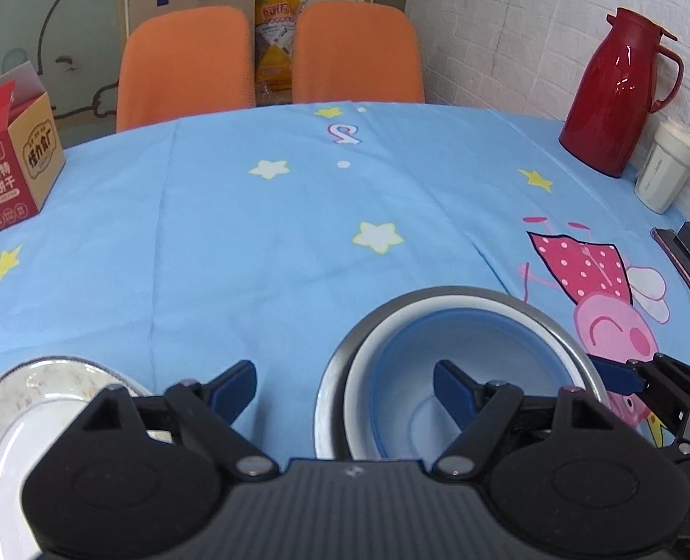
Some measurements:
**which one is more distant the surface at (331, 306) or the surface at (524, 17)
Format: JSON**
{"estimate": "surface at (524, 17)"}

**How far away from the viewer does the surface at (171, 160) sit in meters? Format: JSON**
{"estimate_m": 0.321}

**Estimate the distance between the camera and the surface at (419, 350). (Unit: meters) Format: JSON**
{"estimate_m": 0.163}

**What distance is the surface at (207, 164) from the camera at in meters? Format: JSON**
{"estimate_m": 0.317}

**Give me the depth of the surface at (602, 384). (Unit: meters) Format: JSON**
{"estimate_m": 0.130}

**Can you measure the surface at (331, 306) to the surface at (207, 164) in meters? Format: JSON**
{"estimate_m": 0.215}

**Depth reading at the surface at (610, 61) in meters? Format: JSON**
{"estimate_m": 0.328}

